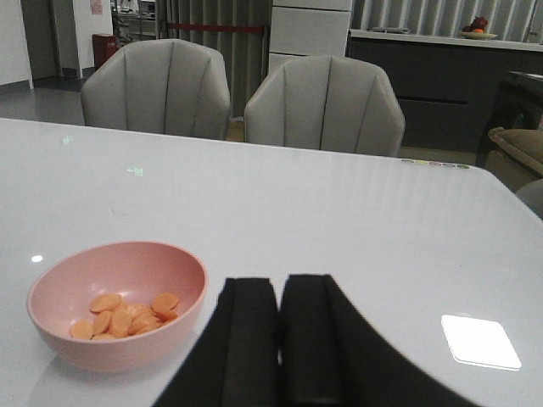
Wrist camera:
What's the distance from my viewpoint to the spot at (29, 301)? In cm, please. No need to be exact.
31 centimeters
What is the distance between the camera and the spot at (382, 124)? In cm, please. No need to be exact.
121 centimeters
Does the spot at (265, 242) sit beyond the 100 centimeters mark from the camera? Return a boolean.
False
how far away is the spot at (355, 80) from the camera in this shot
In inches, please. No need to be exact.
50 inches
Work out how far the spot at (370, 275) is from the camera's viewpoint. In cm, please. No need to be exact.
48 centimeters
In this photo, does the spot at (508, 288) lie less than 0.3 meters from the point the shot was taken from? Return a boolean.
False
